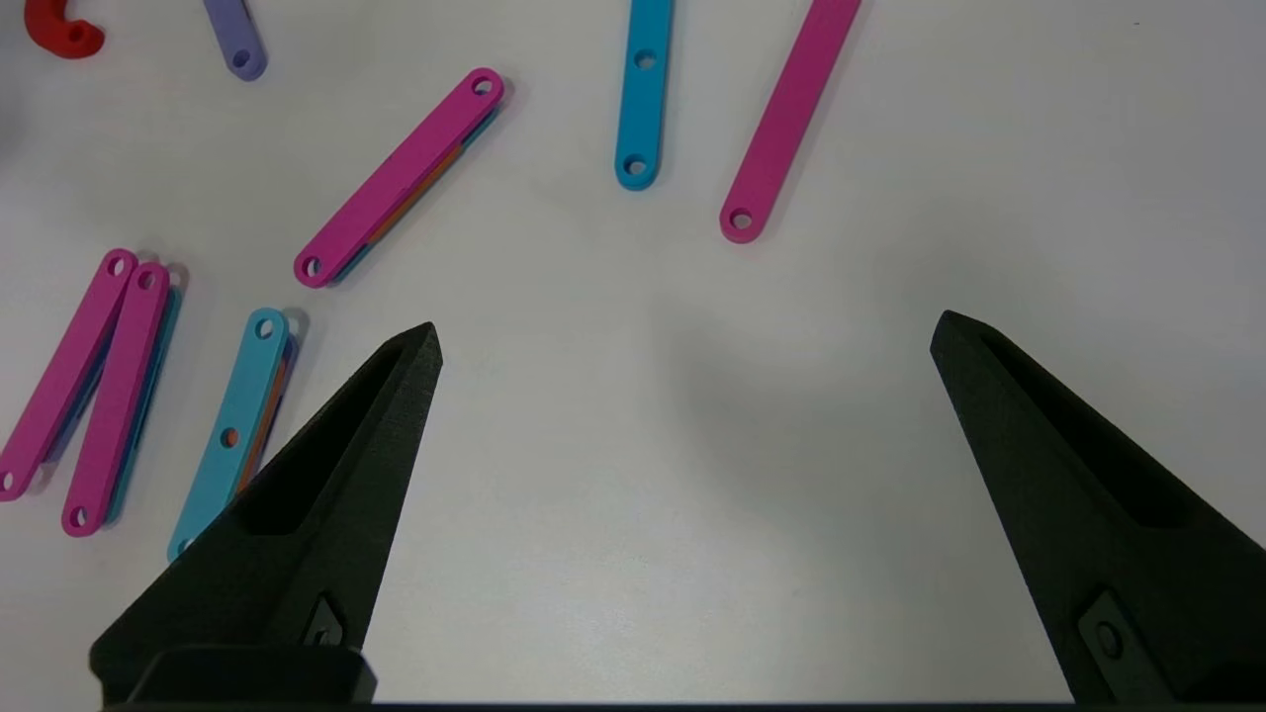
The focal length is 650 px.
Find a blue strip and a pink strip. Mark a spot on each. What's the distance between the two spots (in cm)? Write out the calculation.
Blue strip: at (639, 139), depth: about 27.3 cm
Pink strip: at (103, 453), depth: about 29.1 cm
Offset in the image plane: about 27.9 cm
Depth offset = 29.1 - 27.3 = 1.8 cm
Total distance = sqrt(offset in the image plane^2 + depth offset^2) = sqrt(27.9^2 + 1.8^2) = 28.0 cm
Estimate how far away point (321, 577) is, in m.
0.08
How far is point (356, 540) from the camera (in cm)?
8.8
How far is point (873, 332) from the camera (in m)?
0.25
